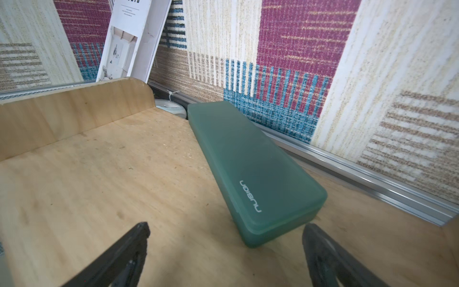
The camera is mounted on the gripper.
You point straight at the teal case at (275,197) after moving 3.5cm right and 0.0cm up.
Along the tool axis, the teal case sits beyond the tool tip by 2.8cm.
